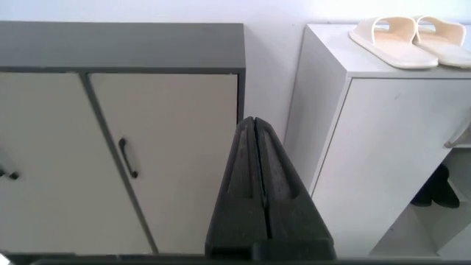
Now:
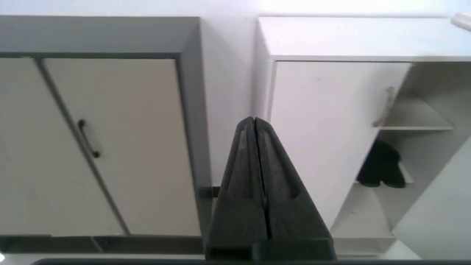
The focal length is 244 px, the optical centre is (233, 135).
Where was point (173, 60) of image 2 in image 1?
[236, 76]
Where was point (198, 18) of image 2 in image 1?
[242, 25]
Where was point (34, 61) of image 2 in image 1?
[79, 76]
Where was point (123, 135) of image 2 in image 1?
[167, 154]
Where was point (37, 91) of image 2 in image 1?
[78, 108]
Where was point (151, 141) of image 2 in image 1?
[196, 161]
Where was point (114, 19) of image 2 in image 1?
[152, 26]
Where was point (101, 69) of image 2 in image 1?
[153, 85]
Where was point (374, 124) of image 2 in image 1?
[447, 145]
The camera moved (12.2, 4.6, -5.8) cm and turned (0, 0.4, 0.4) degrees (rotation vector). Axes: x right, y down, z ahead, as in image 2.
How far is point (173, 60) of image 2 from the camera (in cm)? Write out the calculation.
Same point in image 1: (236, 76)
Lens distortion: small
Without the rotation = (236, 76) rotated by (0, -0.4, -0.4) degrees = (234, 76)
Shift in x = 234 - 173 = 61 px
Pixels from centre = 234 - 233 = 1 px
Depth = (focal length × move right - pixels from centre × move ahead) / shift = (244 × 12.2 - 1 × (-5.8)) / 61 = (2976.8 - (-5.8)) / 61 = 2982.6 / 61 = 48.9 cm
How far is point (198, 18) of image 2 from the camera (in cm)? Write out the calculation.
Same point in image 1: (242, 25)
Lens distortion: small
Without the rotation = (242, 25) rotated by (0, -0.4, -0.4) degrees = (240, 25)
Shift in x = 240 - 198 = 42 px
Pixels from centre = 240 - 233 = 7 px
Depth = (focal length × move right - pixels from centre × move ahead) / shift = (244 × 12.2 - 7 × (-5.8)) / 42 = (2976.8 - (-40.6)) / 42 = 3017.4 / 42 = 71.8 cm
